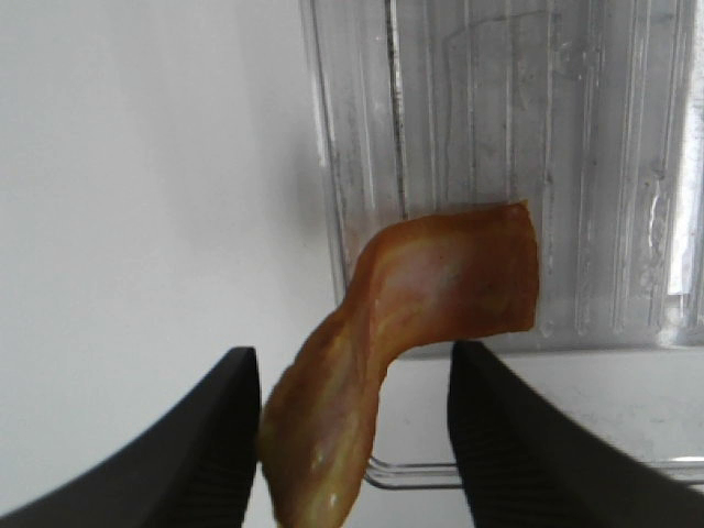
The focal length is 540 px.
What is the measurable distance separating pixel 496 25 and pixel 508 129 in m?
0.029

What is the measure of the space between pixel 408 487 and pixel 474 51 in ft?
0.512

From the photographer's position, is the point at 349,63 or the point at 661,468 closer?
the point at 349,63

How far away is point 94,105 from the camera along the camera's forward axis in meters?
0.165

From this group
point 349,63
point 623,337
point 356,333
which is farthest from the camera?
point 623,337

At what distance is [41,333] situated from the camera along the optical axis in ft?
0.637

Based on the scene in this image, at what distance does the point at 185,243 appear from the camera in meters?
0.179

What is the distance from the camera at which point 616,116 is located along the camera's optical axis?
0.509ft

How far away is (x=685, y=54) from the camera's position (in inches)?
5.85

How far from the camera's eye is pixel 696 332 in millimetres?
176

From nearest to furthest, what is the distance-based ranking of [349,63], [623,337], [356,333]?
1. [356,333]
2. [349,63]
3. [623,337]

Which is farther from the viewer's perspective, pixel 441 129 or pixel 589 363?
pixel 589 363

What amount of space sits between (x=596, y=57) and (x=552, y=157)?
0.095 ft

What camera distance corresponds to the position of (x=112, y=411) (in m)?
0.204

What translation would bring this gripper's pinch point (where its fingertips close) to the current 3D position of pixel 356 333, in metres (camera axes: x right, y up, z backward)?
(0.002, 0.010, -0.004)

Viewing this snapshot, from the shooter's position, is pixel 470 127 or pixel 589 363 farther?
pixel 589 363

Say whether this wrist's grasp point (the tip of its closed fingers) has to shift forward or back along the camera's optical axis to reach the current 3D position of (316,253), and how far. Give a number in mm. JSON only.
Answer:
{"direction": "forward", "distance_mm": 56}

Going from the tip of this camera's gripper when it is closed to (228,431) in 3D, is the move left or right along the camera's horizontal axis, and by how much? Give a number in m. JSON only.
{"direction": "left", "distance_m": 0.021}

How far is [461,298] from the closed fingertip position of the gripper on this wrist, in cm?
6.2

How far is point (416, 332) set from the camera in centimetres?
17.2

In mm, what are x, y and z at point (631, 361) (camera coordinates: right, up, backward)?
(94, -40, -182)

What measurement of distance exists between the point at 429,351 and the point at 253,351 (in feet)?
0.284

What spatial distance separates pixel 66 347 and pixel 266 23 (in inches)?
5.22

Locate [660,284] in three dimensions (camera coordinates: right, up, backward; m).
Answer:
(0.097, -0.014, -0.171)

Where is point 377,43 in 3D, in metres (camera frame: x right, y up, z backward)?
(0.008, 0.055, -0.154)

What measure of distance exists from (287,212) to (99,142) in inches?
2.42

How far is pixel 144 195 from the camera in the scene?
0.571 ft
